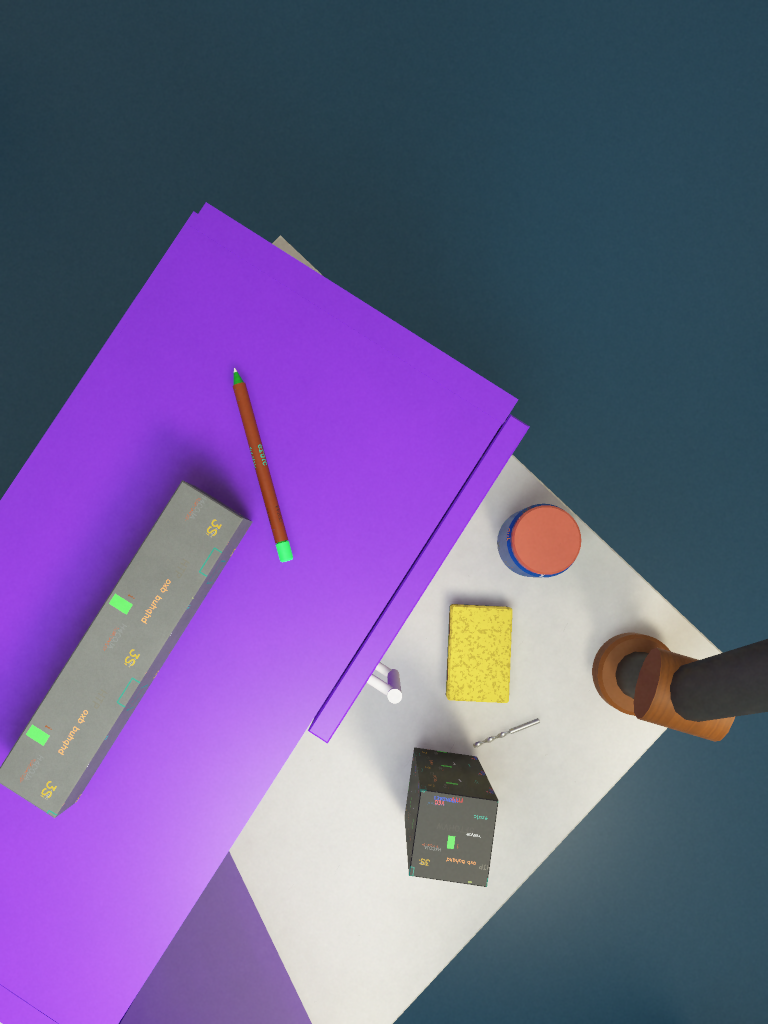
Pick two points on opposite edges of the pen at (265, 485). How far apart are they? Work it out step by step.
Physical size ~ 11.9 cm
Edges: (234, 368), (286, 560)
Size in pixels = sqrt((286 - 234)**2 + (560 - 368)**2) = 199 px
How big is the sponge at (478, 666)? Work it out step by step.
Physical size ~ 9.9 cm
Edges: (477, 701), (481, 605)
Size in pixels = sqrt((481 - 477)**2 + (701 - 605)**2) = 96 px
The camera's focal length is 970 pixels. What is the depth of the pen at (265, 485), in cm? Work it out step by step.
Distance from the camera = focal length * physical size / size in pixels = 970 * 11.9 / 199 = 58.0 cm
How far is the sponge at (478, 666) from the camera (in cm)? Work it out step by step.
Distance from the camera = focal length * physical size / size in pixels = 970 * 9.9 / 96 = 100.0 cm
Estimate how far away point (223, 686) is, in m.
0.572
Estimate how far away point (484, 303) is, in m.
1.962
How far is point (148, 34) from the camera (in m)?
1.998
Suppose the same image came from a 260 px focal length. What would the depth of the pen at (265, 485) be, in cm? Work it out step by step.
Distance from the camera = focal length * physical size / size in pixels = 260 * 11.9 / 199 = 15.5 cm
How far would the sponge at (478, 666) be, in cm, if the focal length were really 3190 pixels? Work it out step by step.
Distance from the camera = focal length * physical size / size in pixels = 3190 * 9.9 / 96 = 329.0 cm
